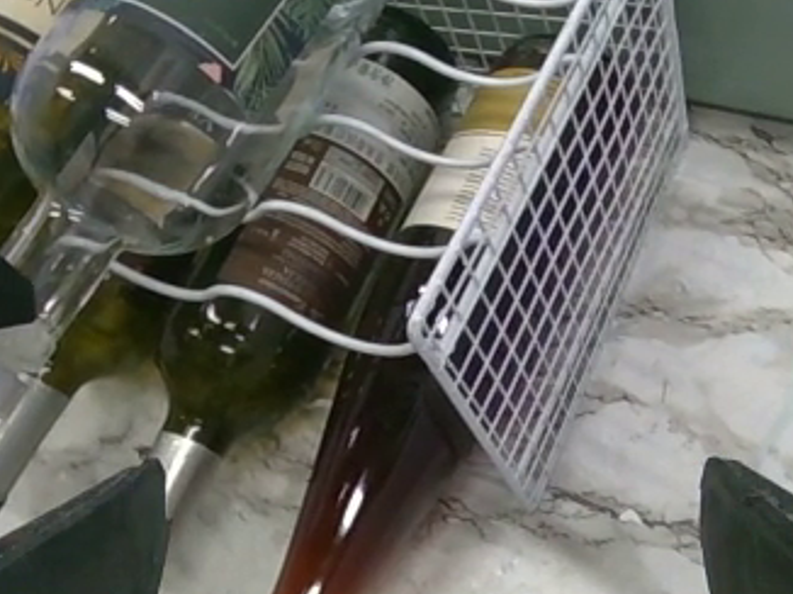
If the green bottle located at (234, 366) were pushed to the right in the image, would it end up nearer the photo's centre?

yes

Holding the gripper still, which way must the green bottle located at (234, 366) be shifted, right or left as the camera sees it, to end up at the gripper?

right

